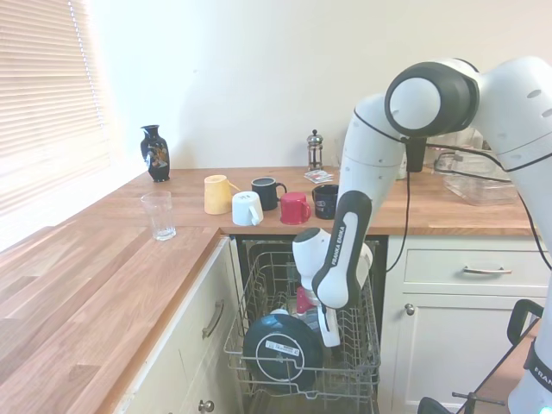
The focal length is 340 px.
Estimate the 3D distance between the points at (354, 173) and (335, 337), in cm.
38.7
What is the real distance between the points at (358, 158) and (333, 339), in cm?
42.1
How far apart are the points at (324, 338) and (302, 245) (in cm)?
21.9
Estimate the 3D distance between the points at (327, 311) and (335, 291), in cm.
14.5
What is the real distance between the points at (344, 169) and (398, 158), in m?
0.10
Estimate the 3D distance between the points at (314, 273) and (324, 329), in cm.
12.5
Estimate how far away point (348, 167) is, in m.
0.64
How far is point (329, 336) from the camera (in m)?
0.78
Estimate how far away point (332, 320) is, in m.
0.77
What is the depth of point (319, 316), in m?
0.79
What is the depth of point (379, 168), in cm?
61.3
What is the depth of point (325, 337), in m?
0.78
